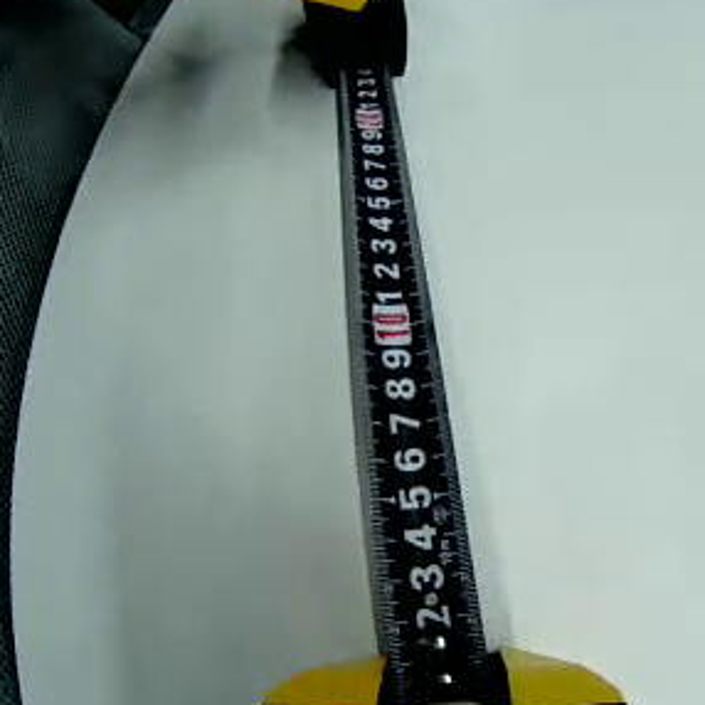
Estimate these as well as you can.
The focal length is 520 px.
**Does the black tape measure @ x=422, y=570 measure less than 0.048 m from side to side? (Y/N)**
Y.

